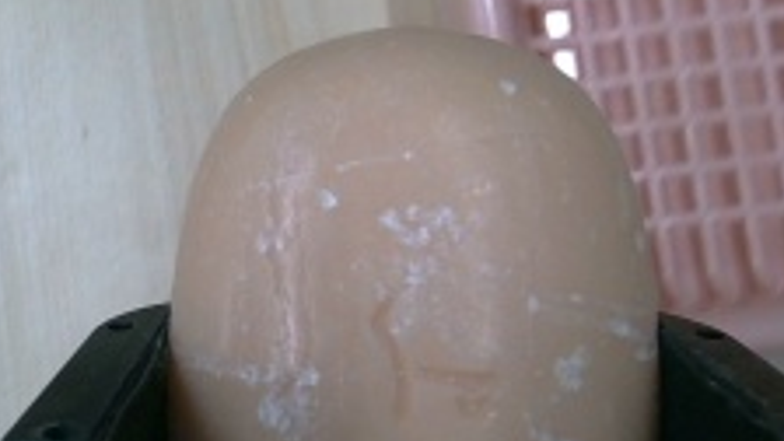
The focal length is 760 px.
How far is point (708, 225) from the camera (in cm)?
14.7
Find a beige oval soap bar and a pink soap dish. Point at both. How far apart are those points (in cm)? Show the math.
Beige oval soap bar: at (414, 386), depth: about 7.2 cm
Pink soap dish: at (740, 5), depth: about 14.9 cm
Difference across the image: about 9.9 cm
Depth difference = 14.9 - 7.2 = 7.7 cm
Straight-line distance = sqrt(difference across the image^2 + depth difference^2) = sqrt(9.9^2 + 7.7^2) = 12.5 cm
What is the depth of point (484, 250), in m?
0.073
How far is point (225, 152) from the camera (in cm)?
8.1
